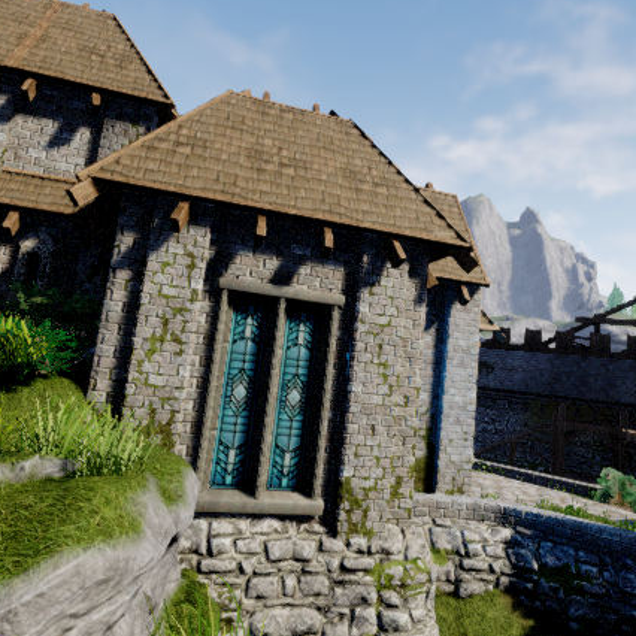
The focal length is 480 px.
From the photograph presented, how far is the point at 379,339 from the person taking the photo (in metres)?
9.08

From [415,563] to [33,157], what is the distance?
38.1 feet

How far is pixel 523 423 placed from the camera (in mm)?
31489

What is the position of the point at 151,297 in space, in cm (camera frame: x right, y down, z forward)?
(-280, -37, 808)

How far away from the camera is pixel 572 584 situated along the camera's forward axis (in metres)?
9.71

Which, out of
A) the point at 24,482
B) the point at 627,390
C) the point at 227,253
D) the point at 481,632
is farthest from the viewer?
the point at 627,390

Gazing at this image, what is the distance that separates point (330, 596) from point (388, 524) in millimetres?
1576

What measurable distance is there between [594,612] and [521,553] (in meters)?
1.51

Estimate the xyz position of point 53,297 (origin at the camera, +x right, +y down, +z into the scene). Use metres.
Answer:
(-5.05, -0.42, 9.18)

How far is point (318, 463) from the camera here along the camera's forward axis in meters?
8.74

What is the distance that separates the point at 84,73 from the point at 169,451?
8794 millimetres

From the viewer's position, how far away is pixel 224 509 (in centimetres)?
826

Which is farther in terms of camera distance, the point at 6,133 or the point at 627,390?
the point at 627,390

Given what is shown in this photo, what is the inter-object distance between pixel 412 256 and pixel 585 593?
7.40 metres

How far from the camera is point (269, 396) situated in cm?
858

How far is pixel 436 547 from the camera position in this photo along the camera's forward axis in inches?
402

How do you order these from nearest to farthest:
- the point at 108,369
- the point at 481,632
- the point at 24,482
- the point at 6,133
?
the point at 24,482, the point at 108,369, the point at 481,632, the point at 6,133

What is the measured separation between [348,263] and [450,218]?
6.37 meters

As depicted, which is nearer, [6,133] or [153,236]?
[153,236]

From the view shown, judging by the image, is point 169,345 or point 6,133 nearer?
point 169,345

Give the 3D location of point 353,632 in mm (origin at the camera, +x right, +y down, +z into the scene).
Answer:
(592, 5223, 8348)

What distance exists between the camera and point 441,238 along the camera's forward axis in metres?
9.29

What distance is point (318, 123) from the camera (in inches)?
421
